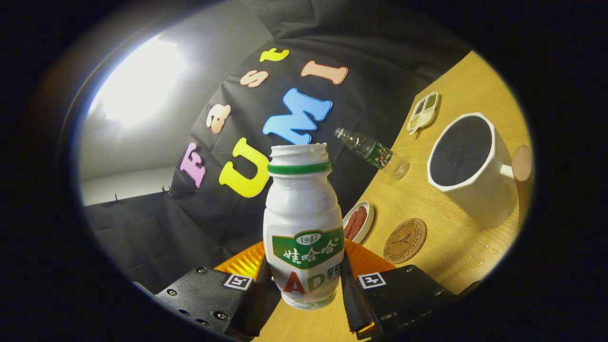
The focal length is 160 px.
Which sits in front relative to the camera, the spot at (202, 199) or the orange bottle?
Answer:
No orange bottle in this image.
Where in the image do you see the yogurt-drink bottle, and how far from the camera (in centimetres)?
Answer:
(304, 227), 8.3 cm
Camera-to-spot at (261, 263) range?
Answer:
Around 9.1 cm.
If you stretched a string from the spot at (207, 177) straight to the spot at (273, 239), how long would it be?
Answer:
Around 96.6 cm.
